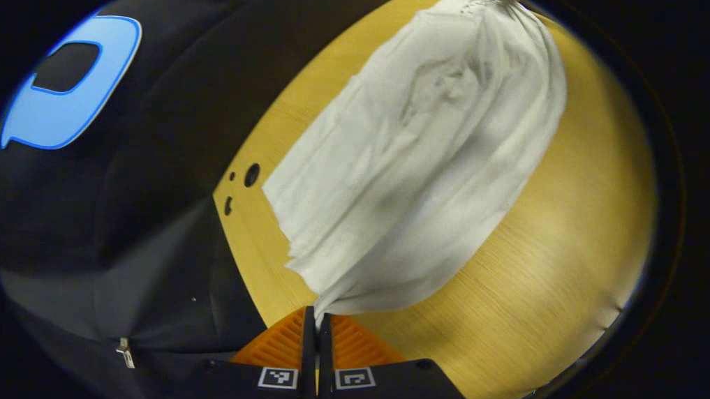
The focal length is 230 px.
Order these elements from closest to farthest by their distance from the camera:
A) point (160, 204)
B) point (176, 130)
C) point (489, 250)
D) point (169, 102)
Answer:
point (489, 250)
point (169, 102)
point (176, 130)
point (160, 204)

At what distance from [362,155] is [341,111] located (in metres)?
0.108

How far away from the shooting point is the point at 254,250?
348mm

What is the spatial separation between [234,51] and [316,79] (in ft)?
0.621

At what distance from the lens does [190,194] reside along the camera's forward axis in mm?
438

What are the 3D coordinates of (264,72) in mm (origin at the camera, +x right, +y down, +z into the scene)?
(-178, -318, 380)

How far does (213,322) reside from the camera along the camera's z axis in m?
0.446

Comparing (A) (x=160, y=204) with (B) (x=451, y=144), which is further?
(A) (x=160, y=204)

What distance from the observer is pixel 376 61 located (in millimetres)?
304

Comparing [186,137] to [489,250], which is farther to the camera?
[186,137]

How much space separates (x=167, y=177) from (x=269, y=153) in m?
0.240

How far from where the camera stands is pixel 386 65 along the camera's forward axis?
0.942ft

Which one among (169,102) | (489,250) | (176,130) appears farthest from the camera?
(176,130)

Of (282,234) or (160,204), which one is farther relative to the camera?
(160,204)

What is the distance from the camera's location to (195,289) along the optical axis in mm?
453

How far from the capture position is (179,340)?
12.98 inches

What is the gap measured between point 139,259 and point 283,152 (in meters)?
0.464

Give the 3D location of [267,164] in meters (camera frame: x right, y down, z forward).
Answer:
(-0.169, -0.080, 0.405)

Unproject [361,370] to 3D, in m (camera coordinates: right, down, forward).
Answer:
(0.007, 0.075, 0.063)

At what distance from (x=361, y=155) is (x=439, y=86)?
14.3 centimetres

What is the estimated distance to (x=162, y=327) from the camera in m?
0.314

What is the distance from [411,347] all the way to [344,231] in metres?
0.158

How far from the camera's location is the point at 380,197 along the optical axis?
230 mm
